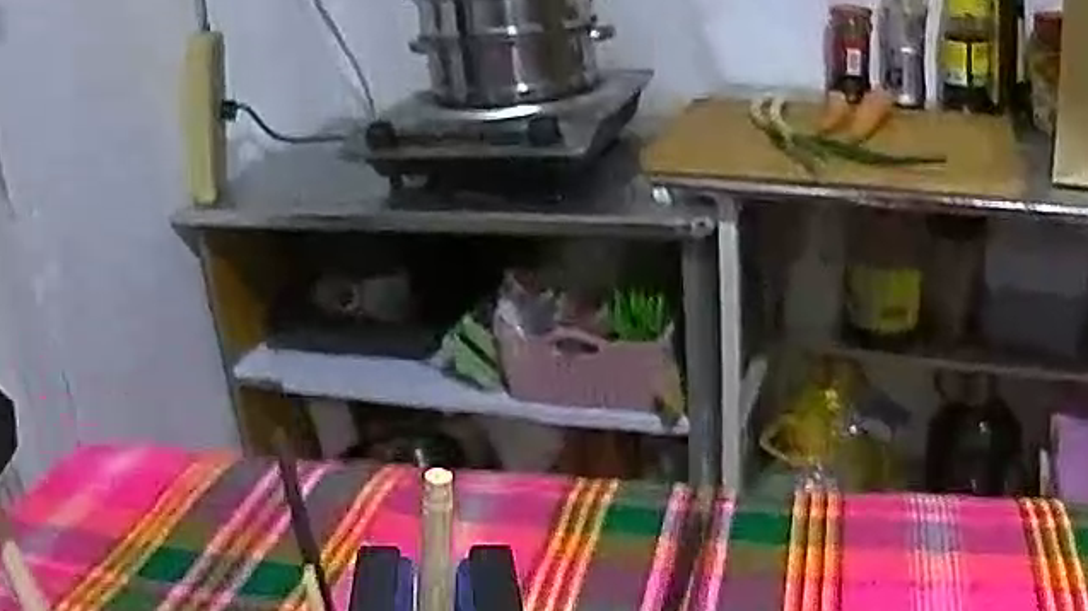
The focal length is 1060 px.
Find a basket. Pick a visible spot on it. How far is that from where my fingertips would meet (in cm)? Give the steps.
Where the fingertips would meet: at (430, 606), depth ~ 12.9 cm
Basket: at (566, 367), depth ~ 129.5 cm
Forward = object depth - fingertip depth = 129.5 - 12.9 = 116.6 cm
Right of the fingertips ~ 17.7 cm
Down from the fingertips ~ 2.7 cm
Distance = sqrt(forward**2 + right**2 + down**2) = sqrt(116.6**2 + 17.7**2 + 2.7**2) = 118.0 cm
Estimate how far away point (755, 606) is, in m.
0.52
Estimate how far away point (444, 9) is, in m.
1.33
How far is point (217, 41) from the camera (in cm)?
139.1
